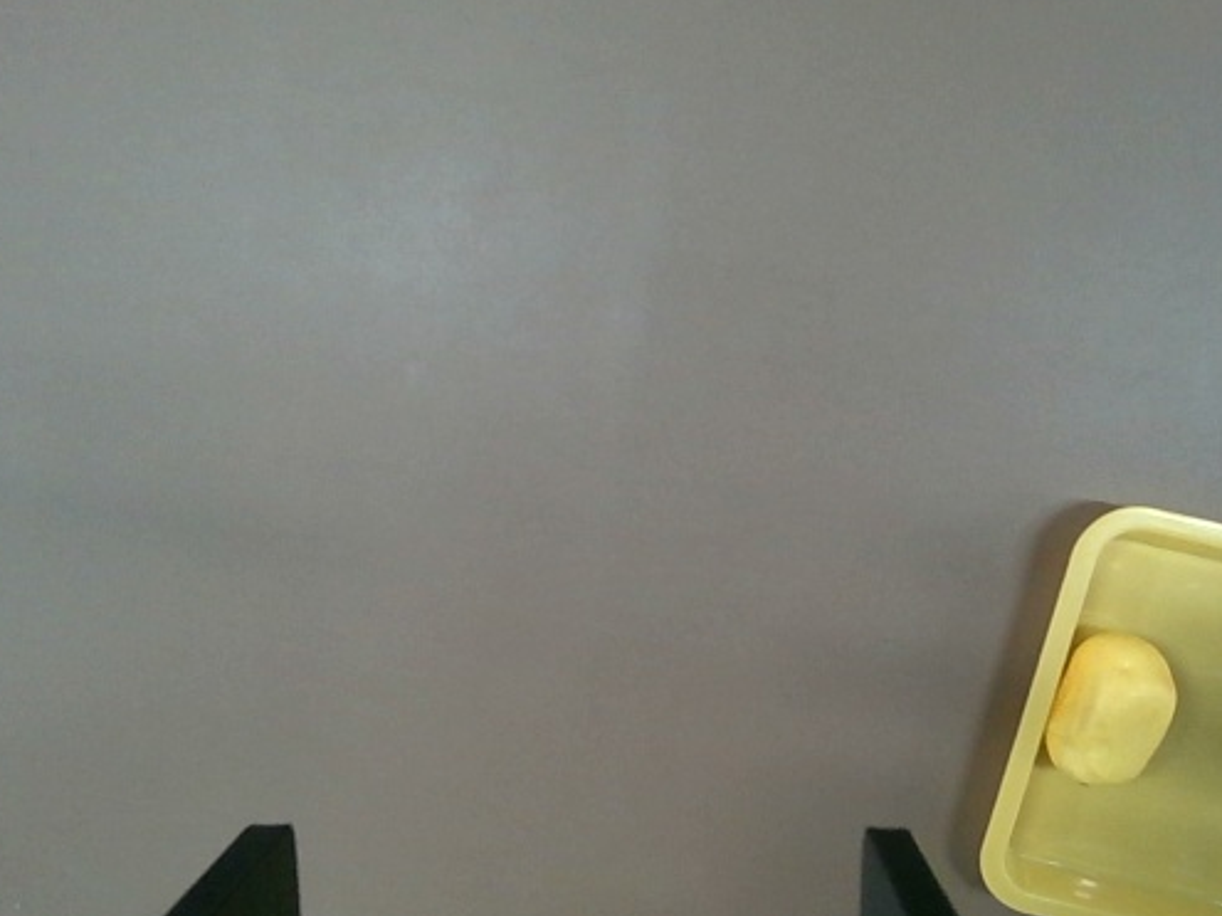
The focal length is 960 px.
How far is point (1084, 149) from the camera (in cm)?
54.6
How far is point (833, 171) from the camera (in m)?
0.565
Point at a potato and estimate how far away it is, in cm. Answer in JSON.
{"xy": [1114, 704], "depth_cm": 55.6}
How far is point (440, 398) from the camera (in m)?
0.616
